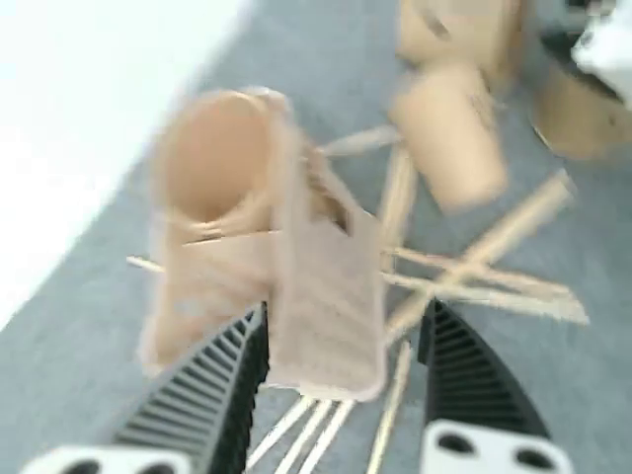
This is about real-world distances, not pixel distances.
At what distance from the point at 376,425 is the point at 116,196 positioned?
0.371 metres

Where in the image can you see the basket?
(322, 295)

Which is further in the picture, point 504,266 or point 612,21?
point 504,266

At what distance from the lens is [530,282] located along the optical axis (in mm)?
313

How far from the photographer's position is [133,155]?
49.2cm

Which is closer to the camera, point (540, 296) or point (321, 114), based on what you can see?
point (540, 296)

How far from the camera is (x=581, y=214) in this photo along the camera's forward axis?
12.47 inches

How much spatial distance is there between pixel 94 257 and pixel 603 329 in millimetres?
478

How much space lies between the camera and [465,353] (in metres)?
0.102

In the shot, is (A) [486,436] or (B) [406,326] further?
(B) [406,326]

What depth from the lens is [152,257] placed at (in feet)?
1.507

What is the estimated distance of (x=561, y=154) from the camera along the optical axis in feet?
1.095

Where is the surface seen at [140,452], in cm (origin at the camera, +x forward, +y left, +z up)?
(7.4, 2.9, -3.5)

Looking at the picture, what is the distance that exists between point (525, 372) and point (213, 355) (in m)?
0.260

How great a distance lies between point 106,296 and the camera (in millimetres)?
473

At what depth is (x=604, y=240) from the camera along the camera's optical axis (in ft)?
1.004

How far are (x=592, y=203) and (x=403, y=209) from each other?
0.132 m

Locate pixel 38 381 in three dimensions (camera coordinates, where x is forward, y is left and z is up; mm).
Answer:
(468, 291, -148)
